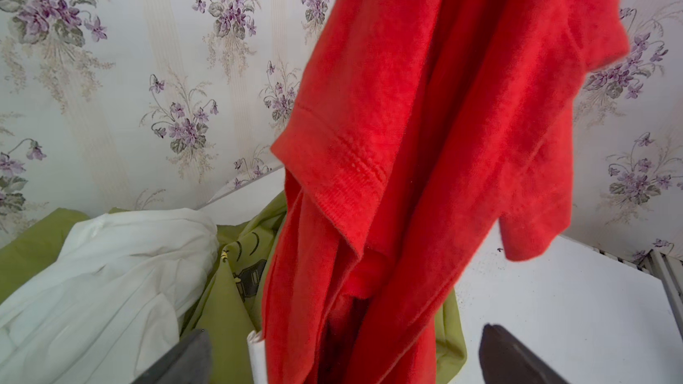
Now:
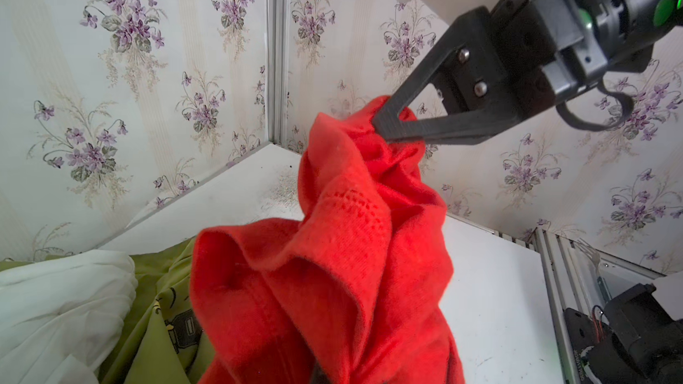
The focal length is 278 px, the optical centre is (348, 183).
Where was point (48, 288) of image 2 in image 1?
[150, 232]
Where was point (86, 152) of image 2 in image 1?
[184, 126]
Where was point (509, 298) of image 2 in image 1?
[625, 326]
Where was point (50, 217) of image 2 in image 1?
[150, 182]
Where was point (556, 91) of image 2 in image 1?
moved
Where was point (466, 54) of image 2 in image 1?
moved
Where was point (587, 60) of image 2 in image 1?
moved
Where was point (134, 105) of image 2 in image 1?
[226, 87]
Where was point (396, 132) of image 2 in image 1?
moved
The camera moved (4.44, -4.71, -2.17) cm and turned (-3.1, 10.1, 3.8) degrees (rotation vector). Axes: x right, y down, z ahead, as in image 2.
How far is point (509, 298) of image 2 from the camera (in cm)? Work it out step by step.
Match in image 1: (625, 326)
Lens distortion: small, but non-square pixels can throw off triangulation
Estimated depth ≈ 49.2 cm
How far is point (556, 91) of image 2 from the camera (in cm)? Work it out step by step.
Match in image 1: it moved, so can't triangulate
Estimated depth ≈ 13.2 cm
